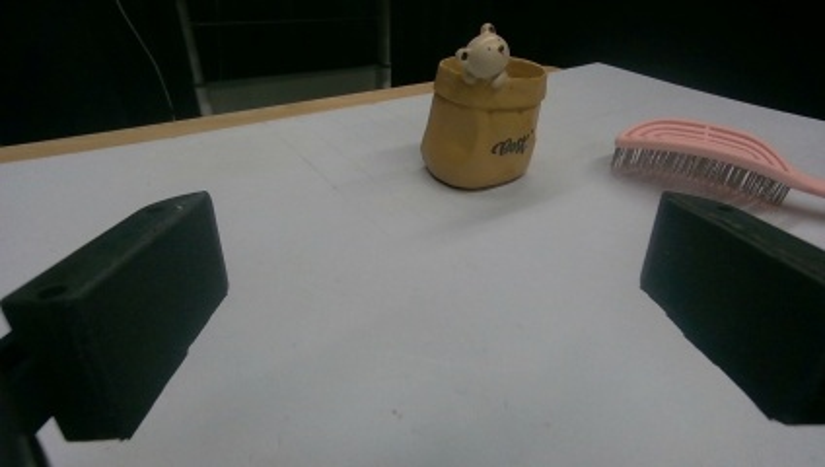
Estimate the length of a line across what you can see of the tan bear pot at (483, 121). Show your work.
True size: about 7.5 cm
Edge pixels: (430, 111), (535, 133)
Size in pixels = sqrt((535 - 430)^2 + (133 - 111)^2) = 107 px
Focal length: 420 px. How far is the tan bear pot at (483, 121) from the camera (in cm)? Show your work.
Distance from the camera = focal length * true size / size in pixels = 420 * 7.5 / 107 = 29.4 cm
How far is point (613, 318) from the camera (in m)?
0.207
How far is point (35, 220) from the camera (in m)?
0.251
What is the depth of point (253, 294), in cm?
20.9
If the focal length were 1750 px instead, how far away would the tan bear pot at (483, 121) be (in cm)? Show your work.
Distance from the camera = focal length * true size / size in pixels = 1750 * 7.5 / 107 = 122.7 cm
